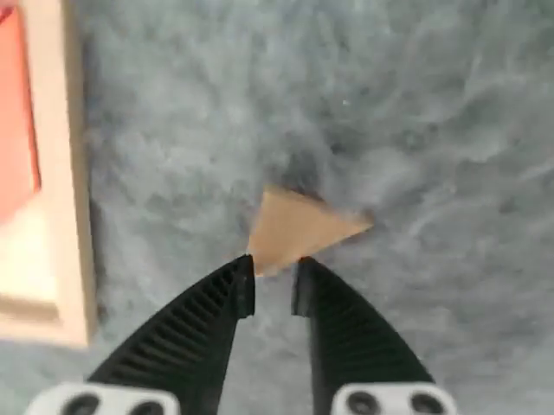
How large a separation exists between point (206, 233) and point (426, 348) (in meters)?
0.097

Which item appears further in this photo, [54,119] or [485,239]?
[485,239]

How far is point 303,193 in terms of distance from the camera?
0.126 m

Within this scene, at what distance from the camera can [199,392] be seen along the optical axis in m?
0.078

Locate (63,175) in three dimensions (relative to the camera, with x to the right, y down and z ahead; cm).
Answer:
(-6.6, -1.0, 11.6)

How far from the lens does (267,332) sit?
0.153 metres

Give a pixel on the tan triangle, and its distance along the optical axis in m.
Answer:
(299, 227), 0.128 m

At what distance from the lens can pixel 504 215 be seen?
12.7cm

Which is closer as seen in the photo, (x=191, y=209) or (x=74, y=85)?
(x=74, y=85)

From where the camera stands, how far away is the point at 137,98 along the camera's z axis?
4.50 inches

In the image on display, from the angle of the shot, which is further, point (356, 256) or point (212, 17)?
point (356, 256)

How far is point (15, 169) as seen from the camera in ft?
0.380

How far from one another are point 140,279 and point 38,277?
37 millimetres

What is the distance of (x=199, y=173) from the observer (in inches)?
4.88

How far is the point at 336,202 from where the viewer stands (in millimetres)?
127

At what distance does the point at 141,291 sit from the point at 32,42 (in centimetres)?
8.8

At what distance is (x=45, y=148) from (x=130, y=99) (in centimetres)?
2.8

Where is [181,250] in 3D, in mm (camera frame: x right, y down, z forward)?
(-37, 15, 137)
